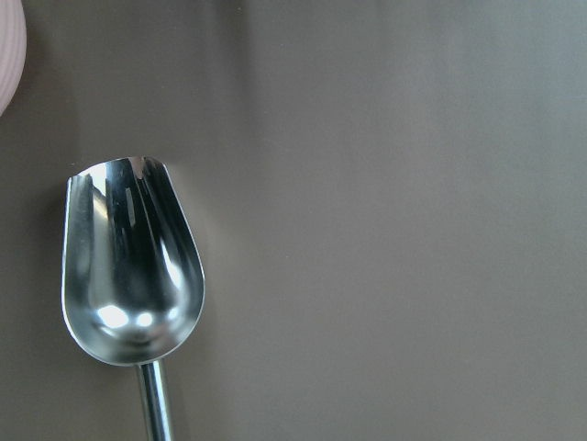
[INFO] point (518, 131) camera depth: 342 mm
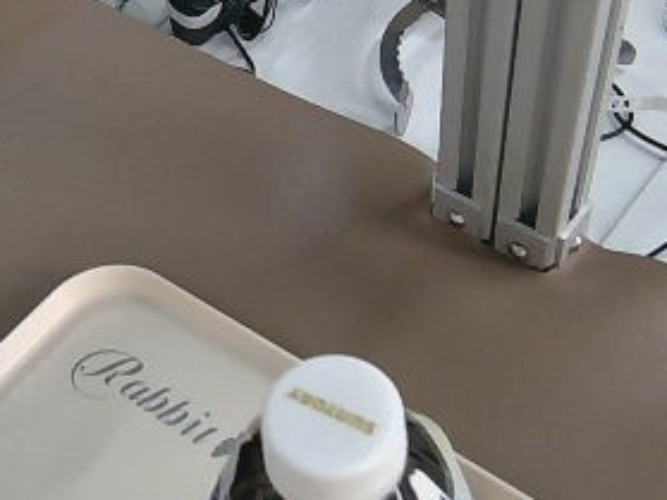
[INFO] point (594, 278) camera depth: 511 mm
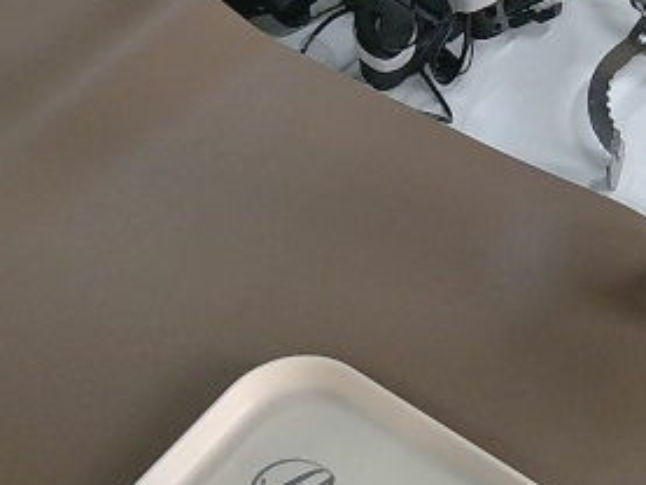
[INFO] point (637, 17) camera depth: 715 mm
